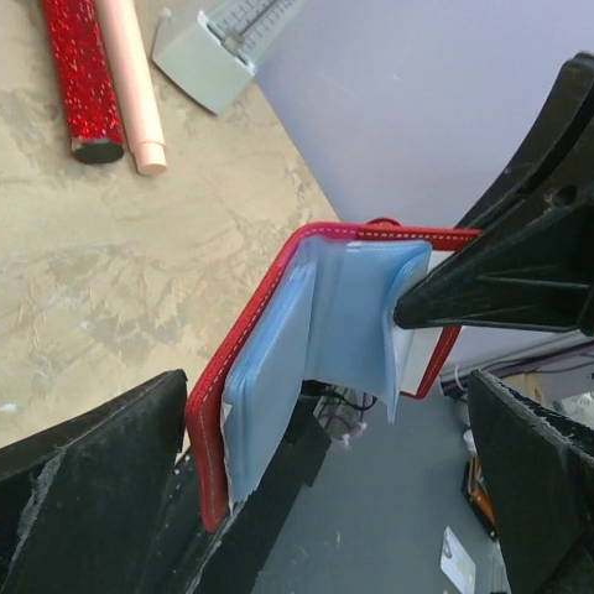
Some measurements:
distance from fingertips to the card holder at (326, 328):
0.057 m
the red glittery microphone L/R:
left
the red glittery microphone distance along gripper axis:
0.333 m
